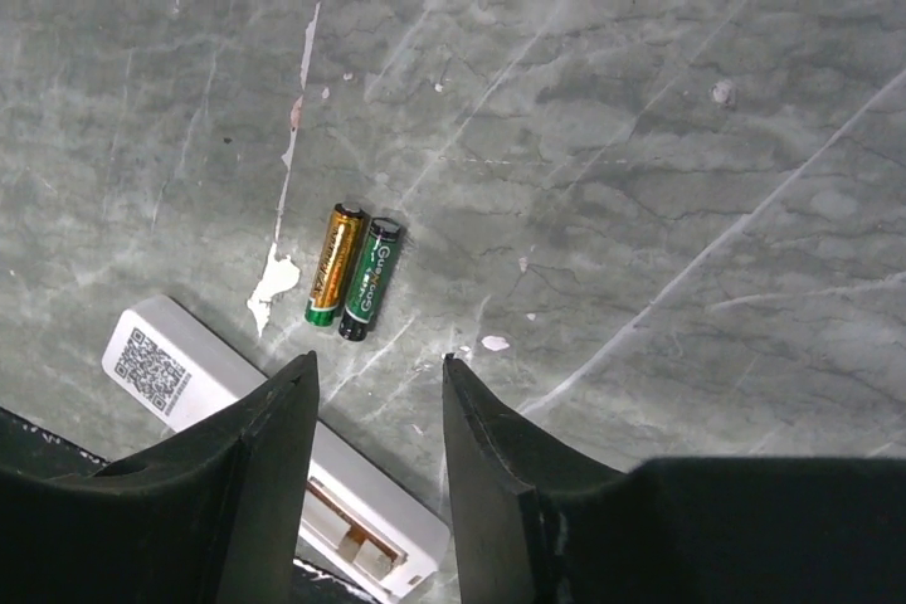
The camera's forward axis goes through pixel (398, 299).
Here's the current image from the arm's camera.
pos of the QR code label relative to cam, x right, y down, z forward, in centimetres (-9.5, 2.5, 20.4)
